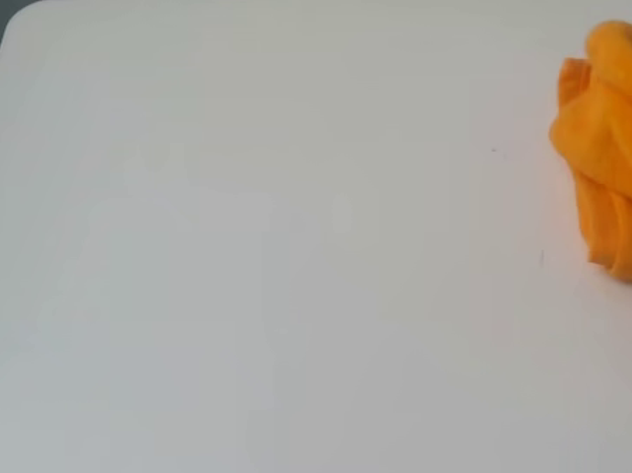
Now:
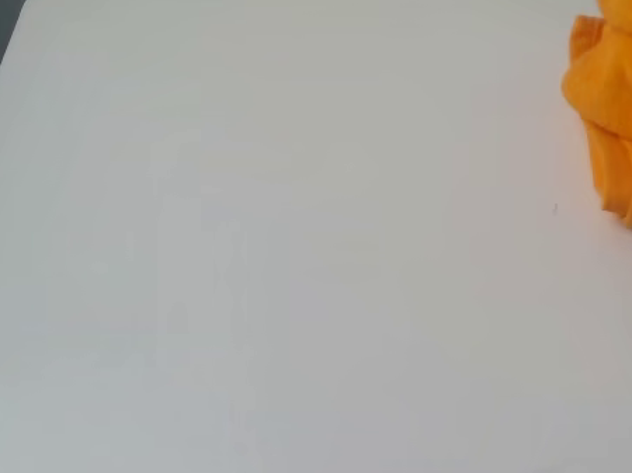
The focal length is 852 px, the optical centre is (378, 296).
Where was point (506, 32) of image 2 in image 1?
[495, 65]
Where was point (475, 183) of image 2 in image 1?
[464, 227]
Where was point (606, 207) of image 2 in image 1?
[592, 258]
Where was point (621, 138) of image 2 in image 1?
[608, 189]
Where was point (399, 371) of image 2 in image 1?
[390, 426]
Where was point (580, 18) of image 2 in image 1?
[568, 61]
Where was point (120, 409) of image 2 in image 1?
[117, 465]
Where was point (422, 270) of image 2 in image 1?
[412, 320]
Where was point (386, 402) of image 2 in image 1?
[378, 458]
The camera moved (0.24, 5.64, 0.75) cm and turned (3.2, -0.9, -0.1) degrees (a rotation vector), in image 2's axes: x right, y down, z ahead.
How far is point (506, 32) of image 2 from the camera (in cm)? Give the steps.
Match in image 1: (495, 65)
Lens distortion: small
With the camera's turn undone = (495, 65) rotated by (-3.2, 0.9, 0.1) degrees = (507, 115)
Disparity in y = 115 − 32 = 83 px
Pixels from centre = 115 − 296 = -181 px
Depth = (focal length × move down − pixels from centre × move ahead) ÷ disparity = (852 × 5.64 − (-181) × 0.75) ÷ 83 = (4805.28 − (-135.75)) ÷ 83 = 4941.03 ÷ 83 = 59.5 cm
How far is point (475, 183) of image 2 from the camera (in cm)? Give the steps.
Match in image 1: (464, 227)
Lens distortion: small
With the camera's turn undone = (464, 227) rotated by (-3.2, 0.9, 0.1) degrees = (477, 275)
Disparity in y = 275 − 183 = 92 px
Pixels from centre = 275 − 296 = -21 px
Depth = (focal length × move down − pixels from centre × move ahead) ÷ disparity = (852 × 5.64 − (-21) × 0.75) ÷ 92 = (4805.28 − (-15.75)) ÷ 92 = 4821.03 ÷ 92 = 52.4 cm
